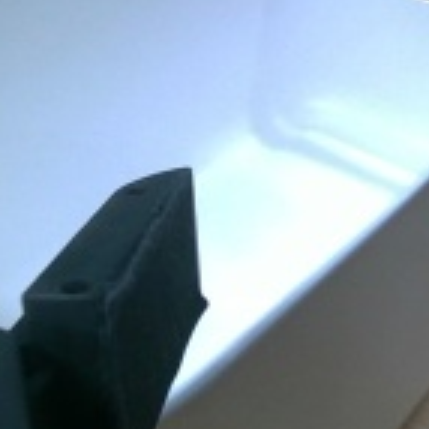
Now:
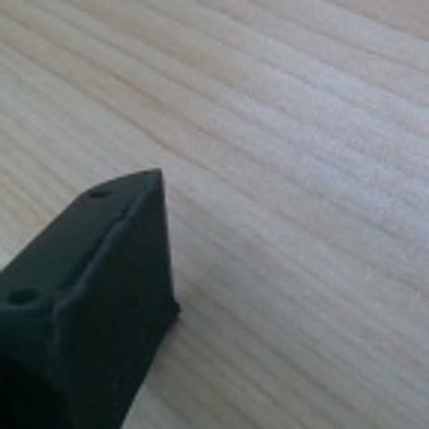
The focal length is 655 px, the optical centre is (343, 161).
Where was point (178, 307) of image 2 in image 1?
on the gripper
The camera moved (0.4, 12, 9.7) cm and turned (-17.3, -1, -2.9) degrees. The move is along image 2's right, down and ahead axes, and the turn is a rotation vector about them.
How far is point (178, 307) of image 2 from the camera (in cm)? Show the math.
In image 1: it moves with the camera, so can't triangulate
Depth ≈ 10.8 cm
